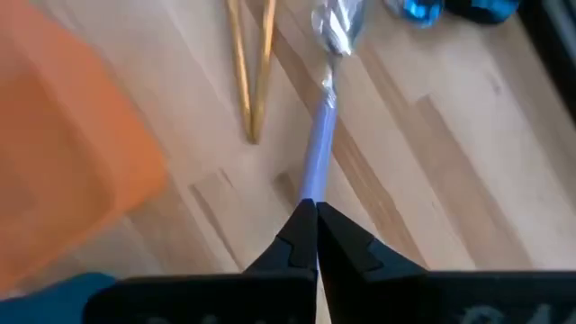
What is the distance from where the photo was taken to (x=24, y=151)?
18.5cm

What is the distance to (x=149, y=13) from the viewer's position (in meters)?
0.182

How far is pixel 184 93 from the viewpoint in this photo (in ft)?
0.609

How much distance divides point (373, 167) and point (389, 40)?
8.2 centimetres

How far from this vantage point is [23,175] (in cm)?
18.6

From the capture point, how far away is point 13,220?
0.188 m

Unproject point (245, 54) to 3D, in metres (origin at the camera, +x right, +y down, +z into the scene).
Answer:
(-0.031, -0.068, 0.185)

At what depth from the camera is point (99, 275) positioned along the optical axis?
185mm

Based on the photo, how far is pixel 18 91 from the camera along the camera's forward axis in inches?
7.16

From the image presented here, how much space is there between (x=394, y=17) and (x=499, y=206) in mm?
141

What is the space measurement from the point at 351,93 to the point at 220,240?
0.128 metres

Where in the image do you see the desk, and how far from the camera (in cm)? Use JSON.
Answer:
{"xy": [432, 180], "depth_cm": 19.1}

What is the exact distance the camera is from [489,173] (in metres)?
0.190

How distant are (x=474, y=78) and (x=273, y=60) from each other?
0.130 meters

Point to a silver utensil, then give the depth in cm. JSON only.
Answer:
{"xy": [326, 107], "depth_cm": 18.4}

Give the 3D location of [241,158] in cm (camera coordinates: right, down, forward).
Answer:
(-3.3, -0.2, 18.9)
